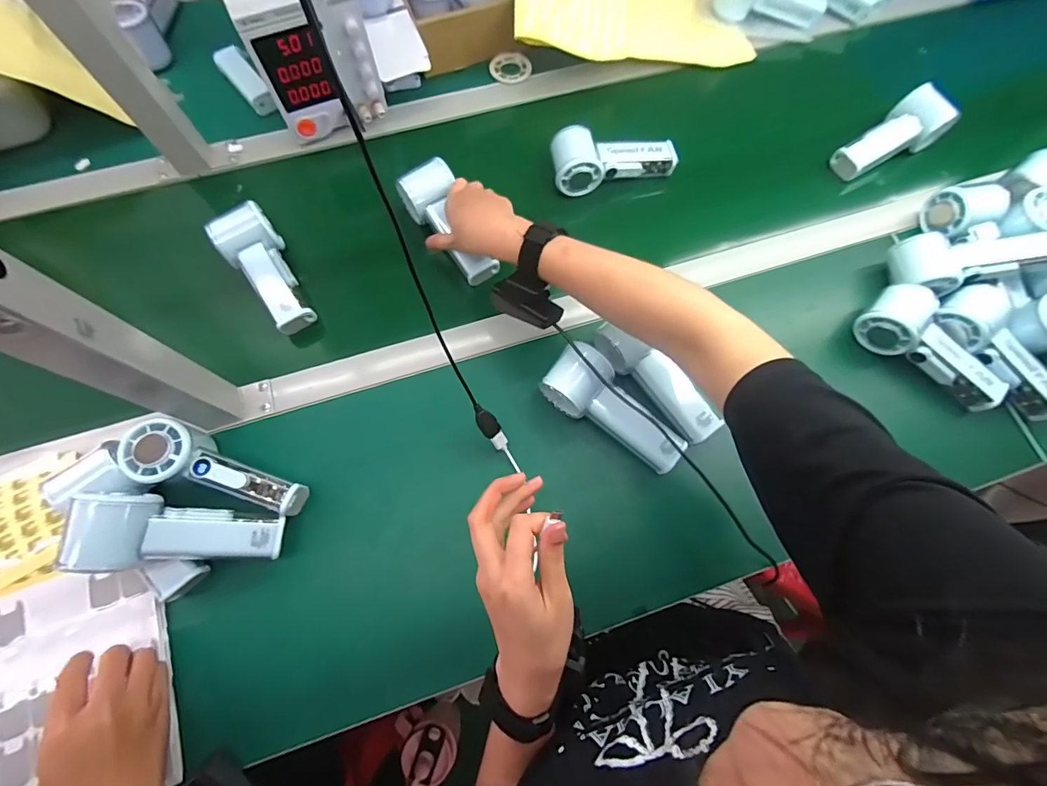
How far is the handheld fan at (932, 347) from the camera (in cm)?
47.8
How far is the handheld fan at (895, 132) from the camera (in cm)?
56.9
